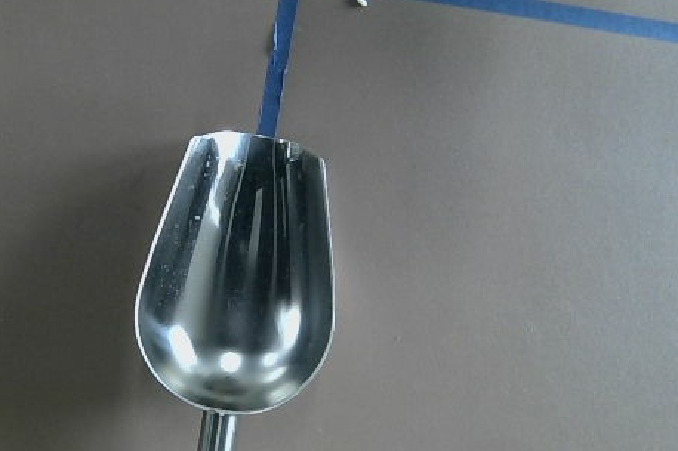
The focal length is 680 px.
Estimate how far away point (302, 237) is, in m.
0.35
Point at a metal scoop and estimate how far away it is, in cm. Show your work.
Location: (236, 284)
Edges: (151, 371), (316, 371)
Span in pixels = 316 − 151 = 165 px
True span ≈ 8.1 cm
Distance from the camera = focal length × true span ÷ span in pixels = 680 × 8.1 ÷ 165 = 33.4 cm
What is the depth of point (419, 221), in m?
0.38
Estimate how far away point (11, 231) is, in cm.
37.8
